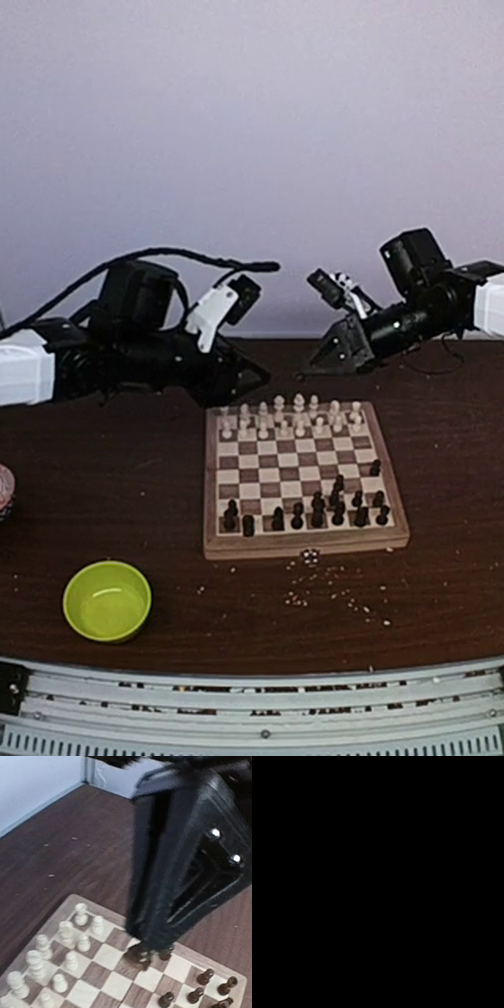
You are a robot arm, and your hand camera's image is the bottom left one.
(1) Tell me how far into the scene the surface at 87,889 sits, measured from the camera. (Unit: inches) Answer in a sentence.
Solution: The depth is 17.9 in.
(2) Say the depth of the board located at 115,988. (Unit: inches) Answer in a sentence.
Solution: It's about 12.4 in away.
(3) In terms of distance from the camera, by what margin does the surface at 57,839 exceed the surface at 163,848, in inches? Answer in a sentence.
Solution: My estimate is 15.8 in.
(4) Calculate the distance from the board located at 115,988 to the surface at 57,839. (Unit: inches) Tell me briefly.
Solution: About 13.0 in apart.
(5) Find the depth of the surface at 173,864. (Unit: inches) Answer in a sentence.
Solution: I'd say 4.9 in.
